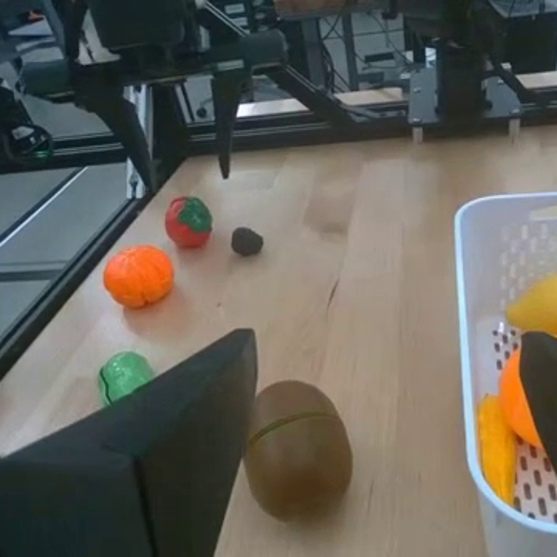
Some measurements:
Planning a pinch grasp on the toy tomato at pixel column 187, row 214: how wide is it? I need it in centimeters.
3.8 cm

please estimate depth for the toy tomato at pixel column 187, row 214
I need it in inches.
17.2 in

